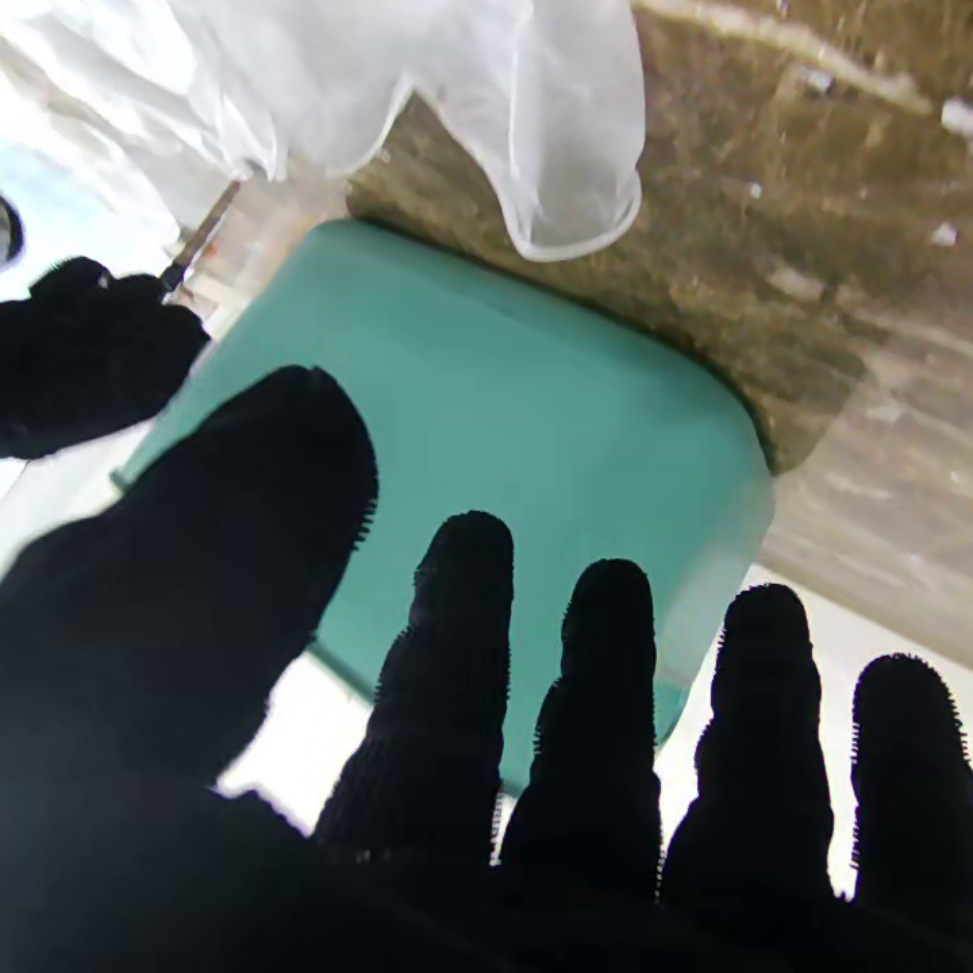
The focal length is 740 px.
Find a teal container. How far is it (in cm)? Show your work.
Location: (550, 423)
Opposite edges: (344, 679), (583, 310)
Apparent span = √((583 − 344)² + (679 − 310)²) = 440 px
Real span ≈ 14.3 cm
Depth = focal length × real span / apparent span = 740 × 14.3 / 440 = 24.1 cm
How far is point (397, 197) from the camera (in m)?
0.27
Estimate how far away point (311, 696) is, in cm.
71.6
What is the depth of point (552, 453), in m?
0.24
